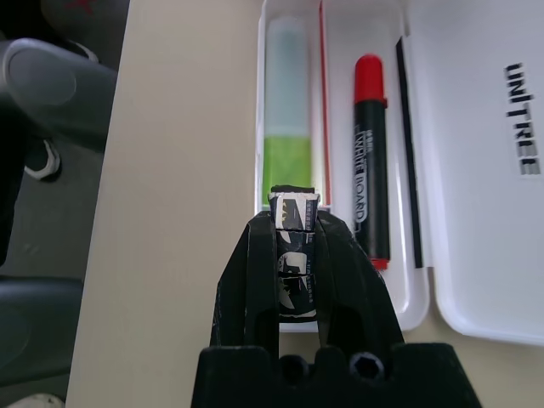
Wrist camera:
Q1. Order point (529, 136) and point (290, 291) by distance to the camera: which is closest? Format: JSON
A1. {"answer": "point (290, 291)"}

Q2. i need the depth for point (341, 134)
Give it in mm. Roughly is fine. Format: JSON
A2. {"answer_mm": 193}

Q3. depth of point (439, 211)
Give it in mm. Roughly is fine. Format: JSON
A3. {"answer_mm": 174}

Q4. Roughly how far is point (439, 211) from point (201, 272) in the actual scene? Give it in mm. Roughly is fine. Format: JSON
A4. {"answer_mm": 129}

Q5. At what distance from the camera does point (201, 272) appear? Give it in mm. Roughly is fine. Format: JSON
A5. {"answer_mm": 175}

